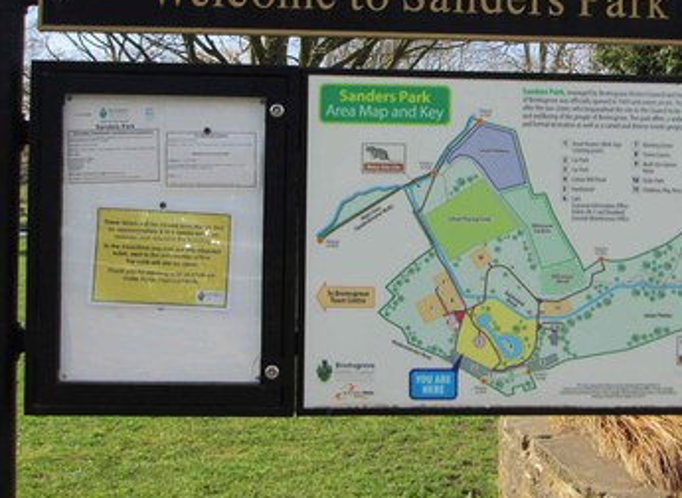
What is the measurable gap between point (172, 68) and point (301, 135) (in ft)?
1.29

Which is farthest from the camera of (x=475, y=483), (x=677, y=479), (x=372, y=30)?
(x=475, y=483)

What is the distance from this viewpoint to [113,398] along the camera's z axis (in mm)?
2837

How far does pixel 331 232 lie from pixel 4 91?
3.16ft

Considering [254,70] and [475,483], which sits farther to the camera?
[475,483]

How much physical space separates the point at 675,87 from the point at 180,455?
5.29 m

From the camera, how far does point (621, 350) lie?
2.78m

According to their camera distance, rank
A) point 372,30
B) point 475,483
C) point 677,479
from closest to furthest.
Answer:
1. point 372,30
2. point 677,479
3. point 475,483

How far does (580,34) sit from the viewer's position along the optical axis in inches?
107

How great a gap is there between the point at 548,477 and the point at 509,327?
1612 millimetres

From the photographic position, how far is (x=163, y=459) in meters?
7.11

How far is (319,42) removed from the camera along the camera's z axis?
36.0 feet

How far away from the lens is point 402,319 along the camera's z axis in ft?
9.15

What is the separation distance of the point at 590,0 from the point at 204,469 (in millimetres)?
4874

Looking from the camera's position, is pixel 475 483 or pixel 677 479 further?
pixel 475 483

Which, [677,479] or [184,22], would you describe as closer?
[184,22]

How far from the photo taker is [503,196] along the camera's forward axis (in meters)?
2.75

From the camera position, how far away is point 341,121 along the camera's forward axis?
2.77 m

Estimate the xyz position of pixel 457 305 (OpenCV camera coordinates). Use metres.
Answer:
(0.33, 0.16, 2.78)

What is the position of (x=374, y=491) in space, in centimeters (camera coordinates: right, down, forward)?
(21, 149, 621)

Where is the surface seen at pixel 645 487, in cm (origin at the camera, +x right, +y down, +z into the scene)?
(117, 92, 379)

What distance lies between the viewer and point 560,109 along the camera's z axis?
273 centimetres

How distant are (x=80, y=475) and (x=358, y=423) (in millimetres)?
2380
